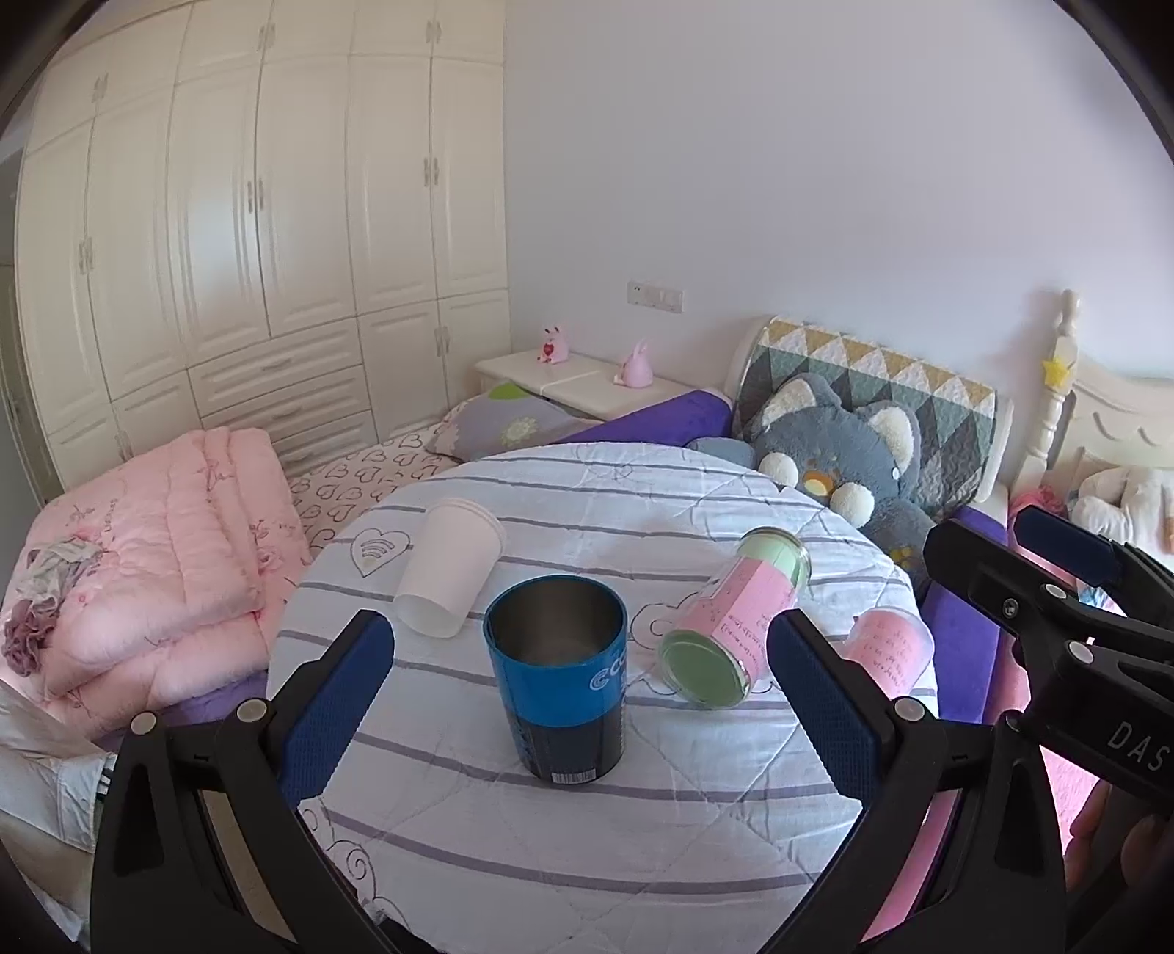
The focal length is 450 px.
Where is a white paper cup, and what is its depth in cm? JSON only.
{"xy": [458, 544], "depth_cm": 33.3}
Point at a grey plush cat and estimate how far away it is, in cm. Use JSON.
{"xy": [858, 461], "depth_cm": 79.7}
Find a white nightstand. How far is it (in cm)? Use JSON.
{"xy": [580, 382], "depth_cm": 159.7}
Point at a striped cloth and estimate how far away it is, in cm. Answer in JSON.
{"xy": [719, 816], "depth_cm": 19.4}
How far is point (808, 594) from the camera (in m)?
0.347
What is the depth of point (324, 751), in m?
0.067
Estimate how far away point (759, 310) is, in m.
1.233
